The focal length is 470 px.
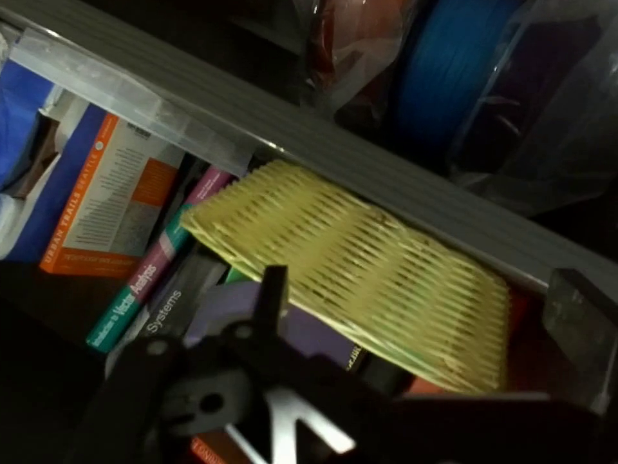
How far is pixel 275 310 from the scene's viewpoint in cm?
12.6

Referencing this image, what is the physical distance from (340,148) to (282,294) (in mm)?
123

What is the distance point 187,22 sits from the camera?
583 mm

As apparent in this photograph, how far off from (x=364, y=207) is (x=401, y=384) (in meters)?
0.202

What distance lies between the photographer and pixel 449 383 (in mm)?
239

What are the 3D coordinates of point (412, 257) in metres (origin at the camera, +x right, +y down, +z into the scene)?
(0.055, 0.014, 0.250)

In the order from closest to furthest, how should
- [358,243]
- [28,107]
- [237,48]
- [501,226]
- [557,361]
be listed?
1. [501,226]
2. [358,243]
3. [557,361]
4. [28,107]
5. [237,48]

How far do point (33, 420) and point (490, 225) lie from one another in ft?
1.639

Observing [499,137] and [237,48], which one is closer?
[499,137]

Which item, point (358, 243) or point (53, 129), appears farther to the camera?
point (53, 129)

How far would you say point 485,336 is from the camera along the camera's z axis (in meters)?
0.256

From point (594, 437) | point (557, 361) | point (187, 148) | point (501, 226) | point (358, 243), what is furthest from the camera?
point (187, 148)

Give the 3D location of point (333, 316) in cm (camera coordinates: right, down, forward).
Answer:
(1.2, 4.0, 22.6)

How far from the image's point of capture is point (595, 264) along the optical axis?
0.213m

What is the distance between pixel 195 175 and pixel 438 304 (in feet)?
1.203

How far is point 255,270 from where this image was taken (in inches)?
9.22

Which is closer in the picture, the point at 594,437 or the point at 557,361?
the point at 594,437

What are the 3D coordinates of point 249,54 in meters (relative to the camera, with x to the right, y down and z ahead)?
(-0.071, -0.214, 0.573)

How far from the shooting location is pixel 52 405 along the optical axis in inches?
20.79

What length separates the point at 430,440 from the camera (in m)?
0.074

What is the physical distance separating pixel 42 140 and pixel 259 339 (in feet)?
1.161

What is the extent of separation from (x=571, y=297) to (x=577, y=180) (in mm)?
227

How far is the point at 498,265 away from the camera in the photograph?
0.225m
